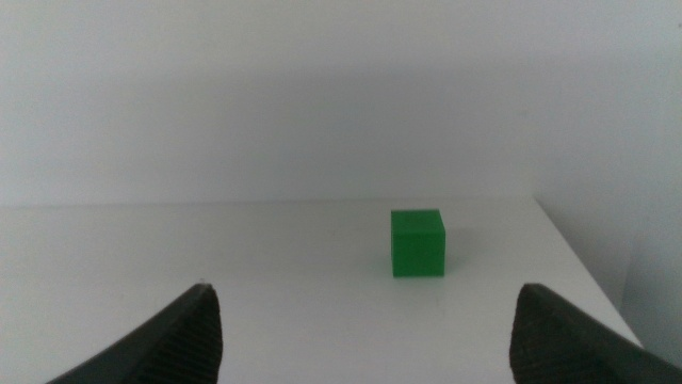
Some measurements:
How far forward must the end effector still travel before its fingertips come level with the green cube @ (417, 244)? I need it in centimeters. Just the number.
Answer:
31.5
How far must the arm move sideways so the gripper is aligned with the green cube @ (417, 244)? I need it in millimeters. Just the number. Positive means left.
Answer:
-65
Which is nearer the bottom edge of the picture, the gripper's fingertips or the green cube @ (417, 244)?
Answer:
the gripper's fingertips
